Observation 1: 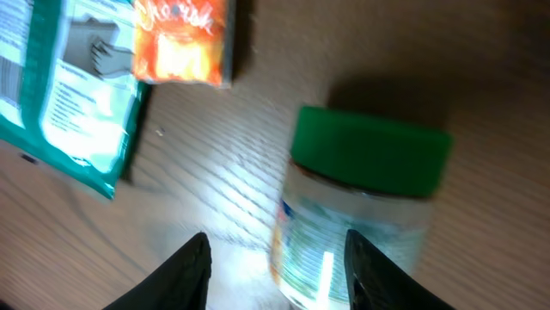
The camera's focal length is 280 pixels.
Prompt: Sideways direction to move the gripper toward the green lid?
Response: right

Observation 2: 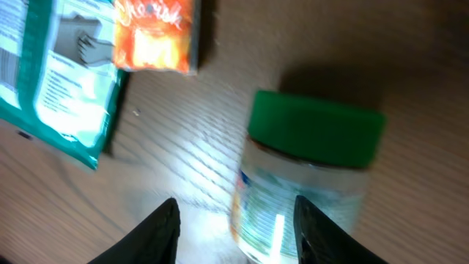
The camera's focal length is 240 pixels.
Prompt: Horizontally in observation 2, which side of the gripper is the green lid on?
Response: right

